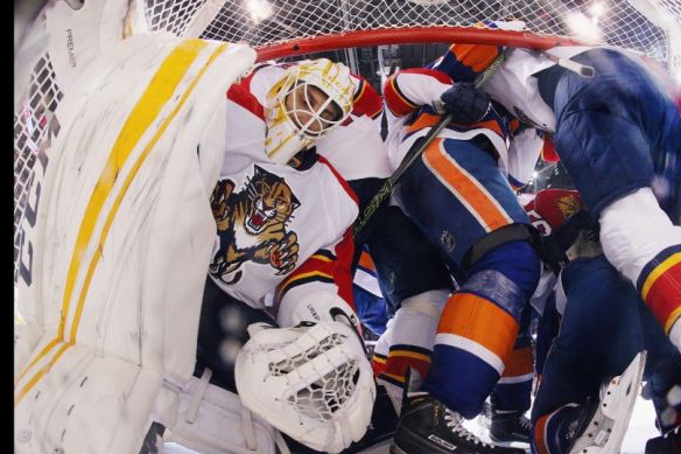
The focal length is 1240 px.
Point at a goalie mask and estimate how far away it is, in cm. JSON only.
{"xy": [306, 106], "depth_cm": 277.1}
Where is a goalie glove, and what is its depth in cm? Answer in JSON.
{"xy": [309, 376], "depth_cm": 265.5}
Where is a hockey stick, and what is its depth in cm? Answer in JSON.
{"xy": [414, 155], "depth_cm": 304.0}
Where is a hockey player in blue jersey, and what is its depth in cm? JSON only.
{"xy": [477, 266], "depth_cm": 288.3}
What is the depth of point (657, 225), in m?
2.705
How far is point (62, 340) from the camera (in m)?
2.651
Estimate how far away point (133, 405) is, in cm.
257.7
